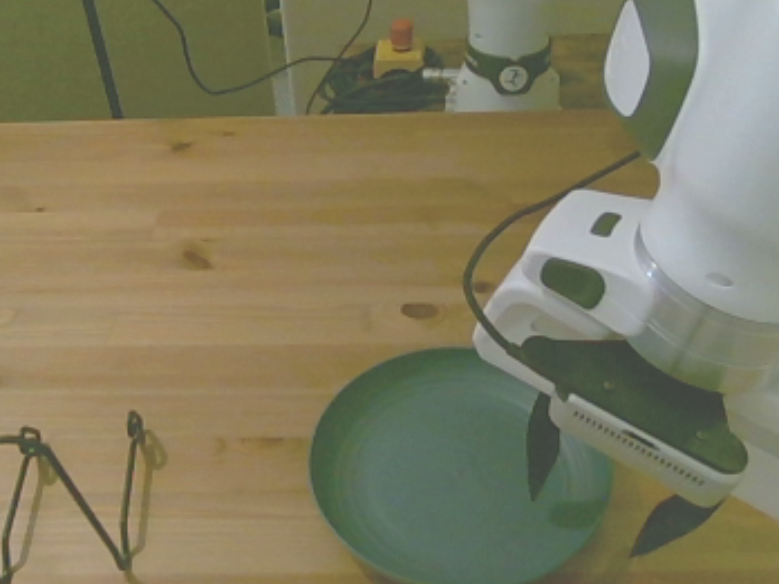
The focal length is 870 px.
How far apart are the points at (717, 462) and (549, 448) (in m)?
0.10
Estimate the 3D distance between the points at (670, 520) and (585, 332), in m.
0.12
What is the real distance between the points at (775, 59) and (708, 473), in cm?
22.8
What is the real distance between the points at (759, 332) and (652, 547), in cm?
19.2
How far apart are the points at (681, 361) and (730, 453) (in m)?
0.08
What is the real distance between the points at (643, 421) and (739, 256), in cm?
13.2
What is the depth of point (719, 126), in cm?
33.9
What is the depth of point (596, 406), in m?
0.46
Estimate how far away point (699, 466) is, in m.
0.44
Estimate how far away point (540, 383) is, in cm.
48.1
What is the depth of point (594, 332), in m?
0.44
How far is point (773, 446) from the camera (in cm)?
41.2
